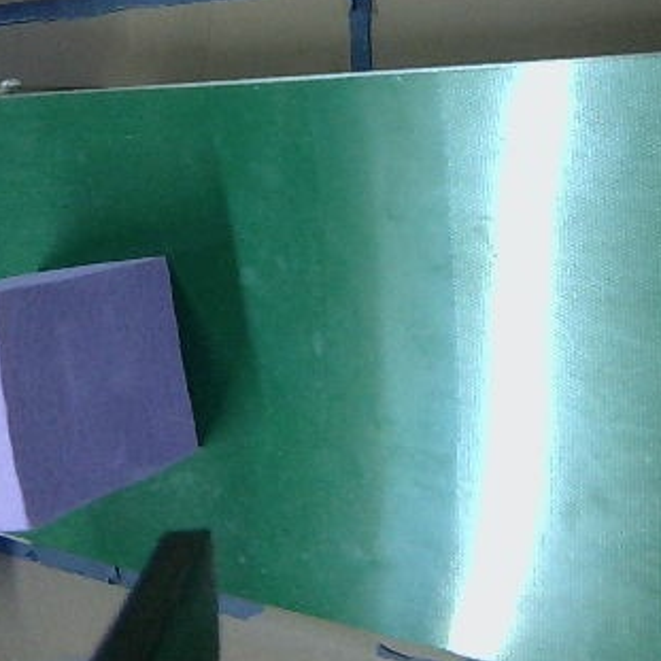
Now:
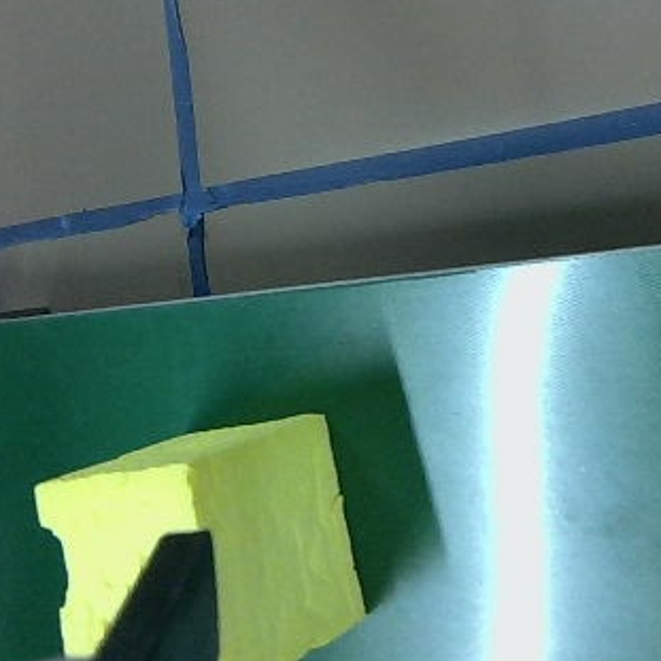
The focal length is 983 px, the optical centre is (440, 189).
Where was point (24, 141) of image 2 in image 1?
out of view
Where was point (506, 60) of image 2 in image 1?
out of view
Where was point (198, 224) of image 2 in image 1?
out of view
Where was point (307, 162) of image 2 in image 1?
out of view
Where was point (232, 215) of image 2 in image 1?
out of view
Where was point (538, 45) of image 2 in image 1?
out of view
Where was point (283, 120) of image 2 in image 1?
out of view
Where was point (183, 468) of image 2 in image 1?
moved
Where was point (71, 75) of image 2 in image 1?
out of view
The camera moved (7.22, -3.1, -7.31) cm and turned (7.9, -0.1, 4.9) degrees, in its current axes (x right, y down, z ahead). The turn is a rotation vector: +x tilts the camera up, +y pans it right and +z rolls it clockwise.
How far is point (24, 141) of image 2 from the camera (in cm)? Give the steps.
Same point in image 1: out of view, so can't triangulate
Depth ≈ 45.7 cm
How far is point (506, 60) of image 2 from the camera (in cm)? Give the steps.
Same point in image 1: out of view, so can't triangulate
Depth ≈ 33.7 cm
